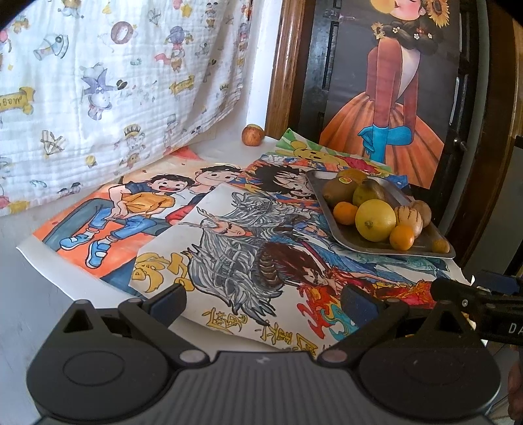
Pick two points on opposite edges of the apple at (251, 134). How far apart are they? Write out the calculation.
True size ≈ 6.4 cm
Edges: (242, 130), (262, 140)
Size in the image = √((262 − 242)² + (140 − 130)²) = 22 px
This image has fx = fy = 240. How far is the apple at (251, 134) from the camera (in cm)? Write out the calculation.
Distance from the camera = focal length × true size ÷ size in the image = 240 × 6.4 ÷ 22 = 69.8 cm
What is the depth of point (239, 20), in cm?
44.4
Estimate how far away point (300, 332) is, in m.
0.156
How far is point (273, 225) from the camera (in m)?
0.298
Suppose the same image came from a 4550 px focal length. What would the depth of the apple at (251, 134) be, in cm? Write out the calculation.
Distance from the camera = focal length × true size ÷ size in the image = 4550 × 6.4 ÷ 22 = 1323.6 cm
